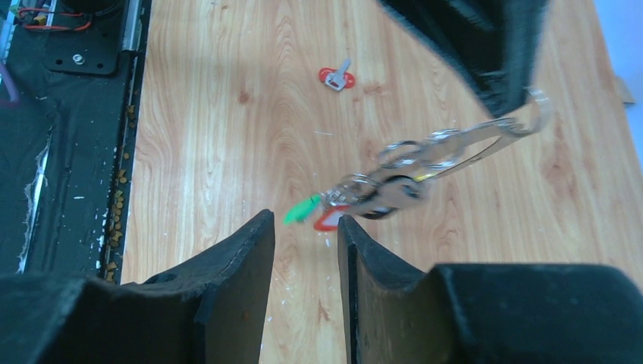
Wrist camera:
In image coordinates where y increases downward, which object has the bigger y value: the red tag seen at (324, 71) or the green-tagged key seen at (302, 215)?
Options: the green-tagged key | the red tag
the green-tagged key
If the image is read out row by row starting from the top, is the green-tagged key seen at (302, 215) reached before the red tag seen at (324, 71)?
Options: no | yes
no
